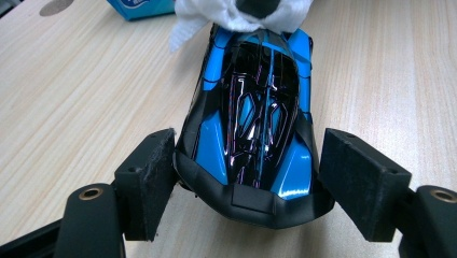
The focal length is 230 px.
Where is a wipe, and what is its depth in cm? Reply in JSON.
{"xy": [197, 12], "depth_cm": 13.3}
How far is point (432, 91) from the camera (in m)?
0.143
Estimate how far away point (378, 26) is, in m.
0.181
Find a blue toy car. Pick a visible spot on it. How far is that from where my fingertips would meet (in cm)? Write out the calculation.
Where the fingertips would meet: at (248, 144), depth: about 11.4 cm
Blue toy car: at (246, 160), depth: about 8.6 cm
Ahead = object depth - fingertip depth = 8.6 - 11.4 = -2.8 cm
Right of the fingertips: about -0.3 cm
Down from the fingertips: about 0.4 cm
Distance = sqrt(ahead^2 + right^2 + down^2) = sqrt((-2.8)^2 + (-0.3)^2 + 0.4^2) = 2.8 cm
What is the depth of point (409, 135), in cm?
13.1
